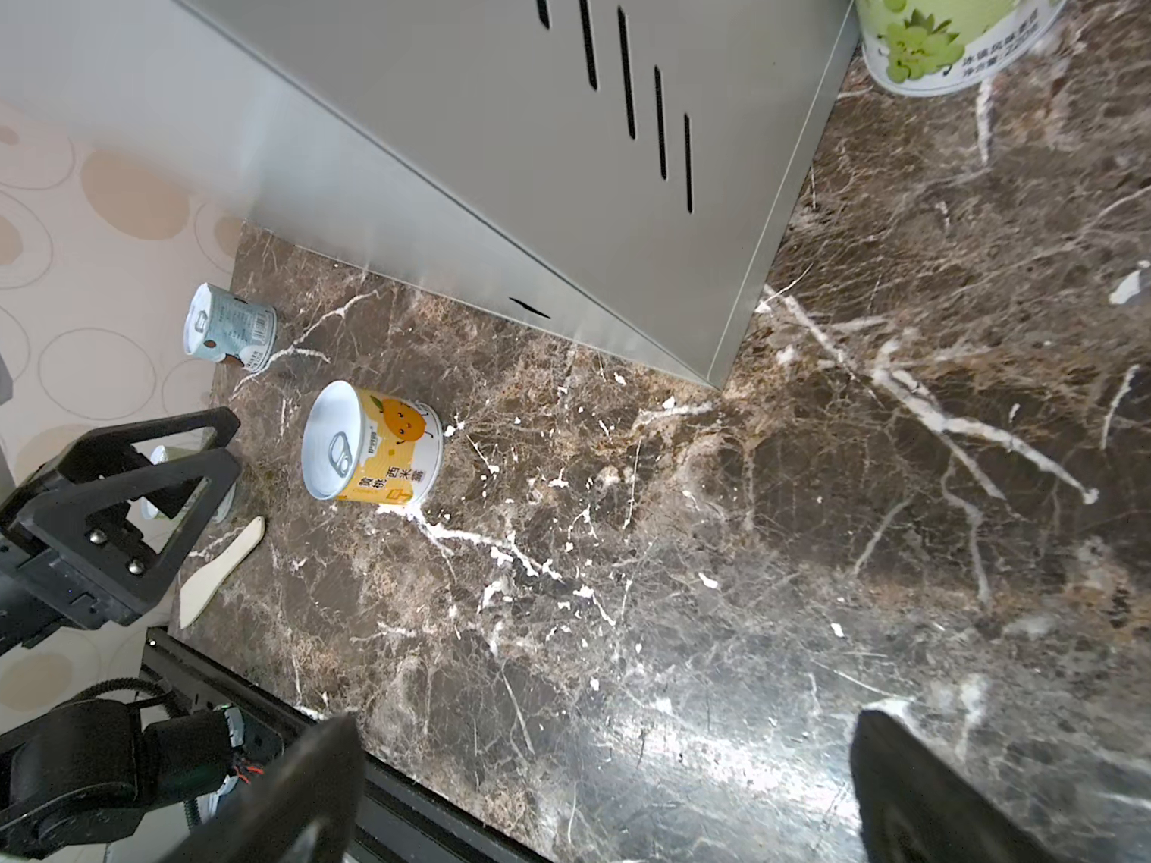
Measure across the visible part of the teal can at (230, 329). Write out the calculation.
True size ≈ 6.6 cm
Edges: (221, 361), (240, 299)
Size in the image = √((240 - 221)² + (361 - 299)²) = 65 px
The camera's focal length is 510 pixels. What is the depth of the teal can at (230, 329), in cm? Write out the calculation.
Depth = focal length × true size / size in the image = 510 × 6.6 / 65 = 51.8 cm
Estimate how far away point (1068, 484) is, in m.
0.17
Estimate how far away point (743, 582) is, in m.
0.23
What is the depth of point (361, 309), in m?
0.47
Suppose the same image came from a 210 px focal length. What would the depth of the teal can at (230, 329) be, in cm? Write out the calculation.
Depth = focal length × true size / size in the image = 210 × 6.6 / 65 = 21.3 cm
